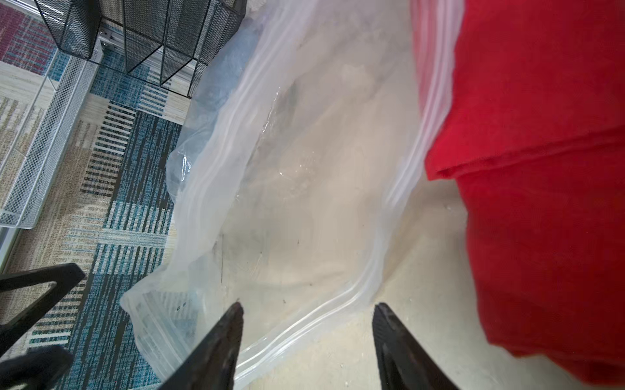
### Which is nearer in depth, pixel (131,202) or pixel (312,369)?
pixel (312,369)

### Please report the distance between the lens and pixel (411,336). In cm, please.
7.4

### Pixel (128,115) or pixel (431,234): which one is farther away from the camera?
pixel (128,115)

